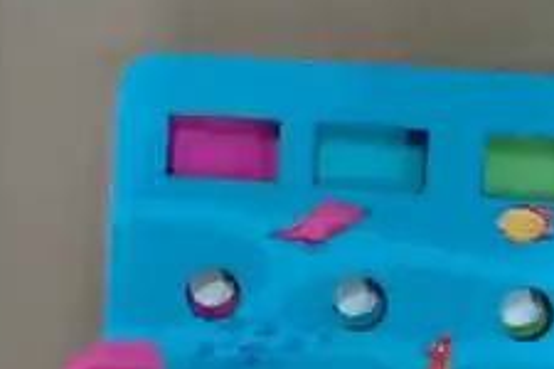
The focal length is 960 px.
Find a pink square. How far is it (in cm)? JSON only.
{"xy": [220, 148], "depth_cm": 21.7}
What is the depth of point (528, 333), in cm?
21.8
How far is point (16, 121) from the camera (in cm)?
22.1
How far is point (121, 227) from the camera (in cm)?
21.8
